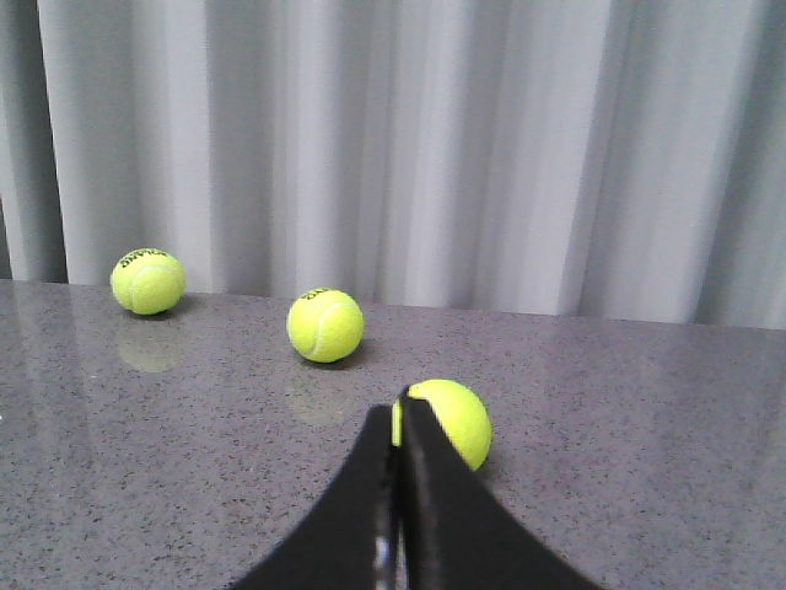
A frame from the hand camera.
teleop here, will the tennis ball @ x=326, y=325 fit between the pads at 0.03m open?
No.
For this image, determine the depth of the tennis ball @ x=326, y=325. Measure in meters. Just the number.
0.513
